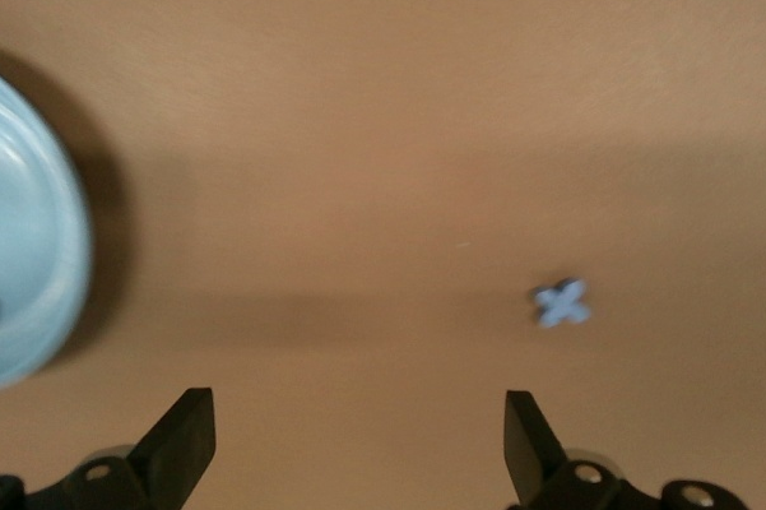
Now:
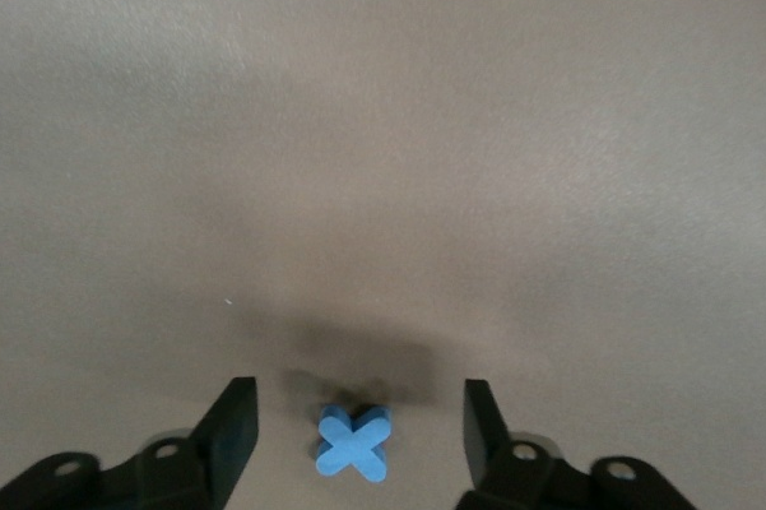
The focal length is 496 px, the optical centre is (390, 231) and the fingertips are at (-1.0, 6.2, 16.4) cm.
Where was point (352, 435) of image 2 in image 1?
[559, 297]
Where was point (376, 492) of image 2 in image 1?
[587, 327]
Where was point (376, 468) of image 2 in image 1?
[582, 311]
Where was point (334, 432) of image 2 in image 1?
[546, 300]
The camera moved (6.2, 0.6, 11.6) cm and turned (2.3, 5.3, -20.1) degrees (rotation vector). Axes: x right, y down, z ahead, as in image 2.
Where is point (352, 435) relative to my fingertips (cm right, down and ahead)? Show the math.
Match in image 1: (559, 297)
Lens distortion: small
Without the rotation = (559, 297) rotated by (-2.3, -5.3, 20.1) degrees = (476, 361)
Parallax in x = 476 - 352 = 124 px
Pixels from centre = 476 - 390 = 86 px
Depth = (focal length · move right - pixels from centre · move ahead) / parallax = (496 · 6.2 - 86 · 11.6) / 124 = (3075.2 - 997.6) / 124 = 2077.6 / 124 = 16.8 cm
Right of the camera = (x - centre x) · depth / focal length = (352 - 390) · 16.8 / 496 = -1.3 cm
Down from the camera = (y - centre y) · depth / focal length = (435 - 231) · 16.8 / 496 = 6.9 cm
From the fingertips = (right, down, depth) - fingertips = (-1.3, 6.9, 16.8) - (-1.0, 6.2, 16.4) = (-0.3, 0.7, 0.4) cm
Would the fingertips close on that exact spot? yes
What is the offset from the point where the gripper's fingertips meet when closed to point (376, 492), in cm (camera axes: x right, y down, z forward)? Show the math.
Match in image 1: (587, 327)
Lens distortion: small
Without the rotation = (587, 327) rotated by (-2.3, -5.3, 20.1) degrees = (491, 398)
Parallax in x = 491 - 376 = 115 px
Pixels from centre = 491 - 390 = 101 px
Depth = (focal length · move right - pixels from centre · move ahead) / parallax = (496 · 6.2 - 101 · 11.6) / 115 = (3075.2 - 1171.6) / 115 = 1903.6 / 115 = 16.6 cm
Right of the camera = (x - centre x) · depth / focal length = (376 - 390) · 16.6 / 496 = -0.5 cm
Down from the camera = (y - centre y) · depth / focal length = (492 - 231) · 16.6 / 496 = 8.7 cm
From the fingertips = (right, down, depth) - fingertips = (-0.5, 8.7, 16.6) - (-1.0, 6.2, 16.4) = (0.5, 2.5, 0.2) cm
Would the fingertips close on that exact spot? no
